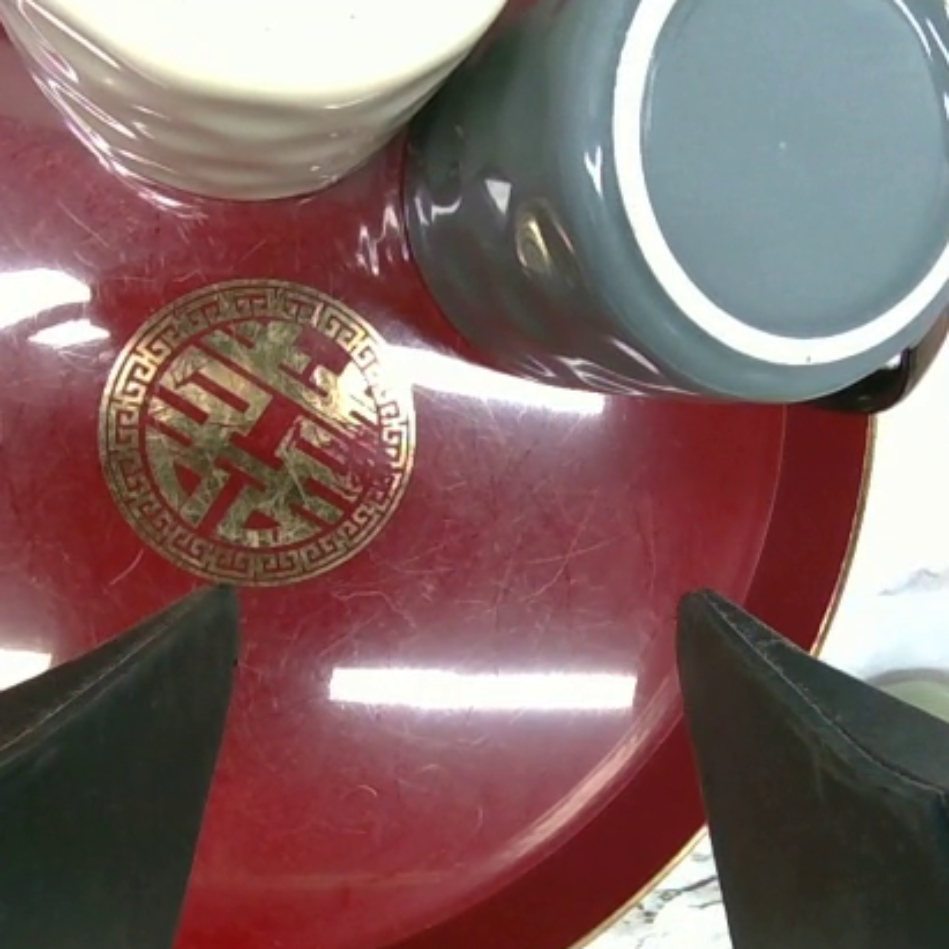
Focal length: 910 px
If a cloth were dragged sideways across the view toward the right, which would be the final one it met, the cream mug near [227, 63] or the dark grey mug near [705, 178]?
The dark grey mug.
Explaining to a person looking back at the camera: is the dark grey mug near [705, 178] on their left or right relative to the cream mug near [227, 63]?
Left.
